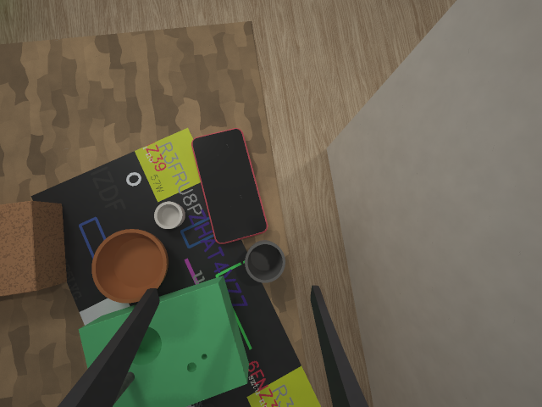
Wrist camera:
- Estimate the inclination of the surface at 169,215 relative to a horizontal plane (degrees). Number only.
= 0
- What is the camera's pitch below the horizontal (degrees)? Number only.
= 84
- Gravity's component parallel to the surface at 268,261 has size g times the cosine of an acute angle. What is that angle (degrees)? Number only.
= 90
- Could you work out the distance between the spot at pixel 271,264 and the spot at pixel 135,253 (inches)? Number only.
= 7.0
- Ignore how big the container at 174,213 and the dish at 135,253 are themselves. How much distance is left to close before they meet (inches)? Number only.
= 0.5
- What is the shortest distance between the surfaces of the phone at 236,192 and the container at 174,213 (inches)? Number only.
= 1.2
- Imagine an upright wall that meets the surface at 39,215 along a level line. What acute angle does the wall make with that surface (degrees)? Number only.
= 0
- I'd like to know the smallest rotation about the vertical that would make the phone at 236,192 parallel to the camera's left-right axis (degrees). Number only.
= 75
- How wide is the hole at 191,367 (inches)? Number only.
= 0.4
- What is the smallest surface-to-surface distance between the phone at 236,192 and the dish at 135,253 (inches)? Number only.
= 2.4
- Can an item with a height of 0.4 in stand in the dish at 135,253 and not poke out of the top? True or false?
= True
